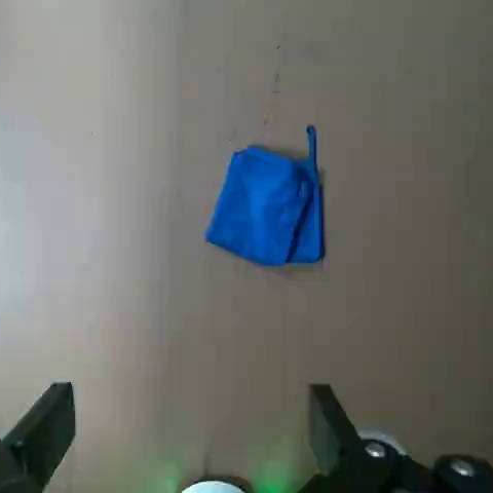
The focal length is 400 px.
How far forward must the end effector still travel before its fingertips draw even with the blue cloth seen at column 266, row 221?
Approx. 40.3 cm
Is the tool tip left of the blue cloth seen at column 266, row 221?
Yes
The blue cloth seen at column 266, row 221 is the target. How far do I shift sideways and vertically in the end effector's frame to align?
7.7 cm to the right / 4.6 cm up
